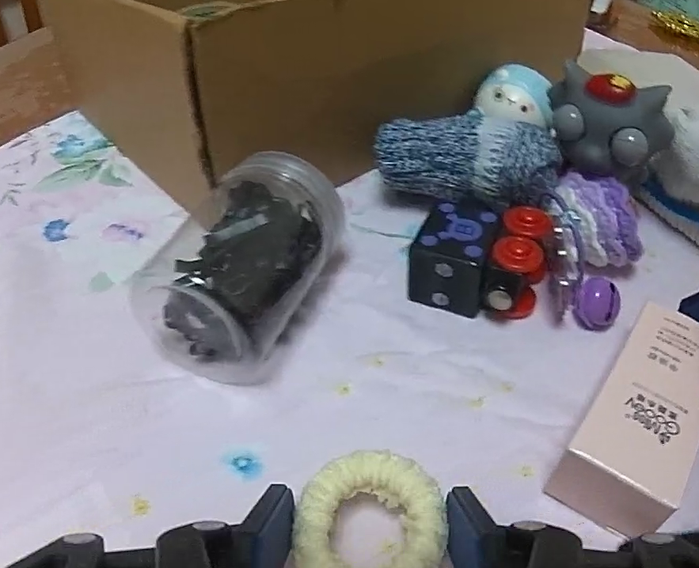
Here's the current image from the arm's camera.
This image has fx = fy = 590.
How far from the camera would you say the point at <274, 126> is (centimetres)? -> 24.0 cm.
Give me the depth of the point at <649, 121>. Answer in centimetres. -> 22.0 cm.
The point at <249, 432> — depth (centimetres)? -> 19.1 cm.
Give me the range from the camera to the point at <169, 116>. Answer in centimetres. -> 23.7 cm.
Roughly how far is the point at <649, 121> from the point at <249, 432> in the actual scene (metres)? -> 0.202 m.
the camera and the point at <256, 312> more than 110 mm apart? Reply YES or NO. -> YES.
